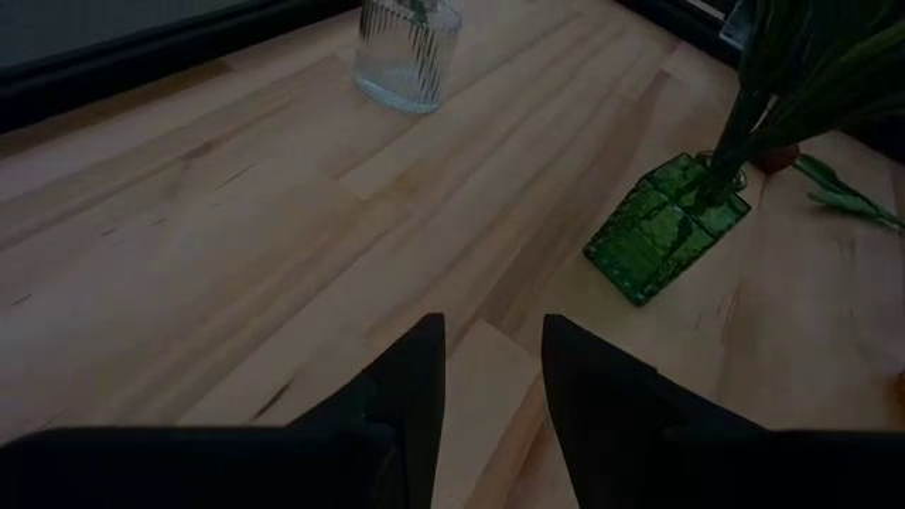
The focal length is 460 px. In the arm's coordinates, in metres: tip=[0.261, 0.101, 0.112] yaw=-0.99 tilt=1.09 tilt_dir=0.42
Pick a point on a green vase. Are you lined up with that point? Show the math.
Green vase: pixel (661, 231)
Spot straight below the gripper: (401, 476)
Offset right in the image ~ 0.127 m
Offset up in the image ~ 0.125 m
Image right, in the arm's axes = (cos(yaw), sin(yaw)) = (cos(-0.99), sin(-0.99)) = (0.549, -0.836)
Image up, in the arm's axes = (-sin(yaw), cos(yaw)) = (0.836, 0.549)
Move = offset right * image right + offset up * image up = 0.127 * (0.549, -0.836) + 0.125 * (0.836, 0.549) = (0.174, -0.038) m
Goal = tip + move = (0.261, 0.101) + (0.174, -0.038) = (0.435, 0.063) m
Distance to move = sqrt(0.174**2 + (-0.038)**2) = 0.178 m
Lined up (within 0.02 m)? 0.178 >= 0.02, so no
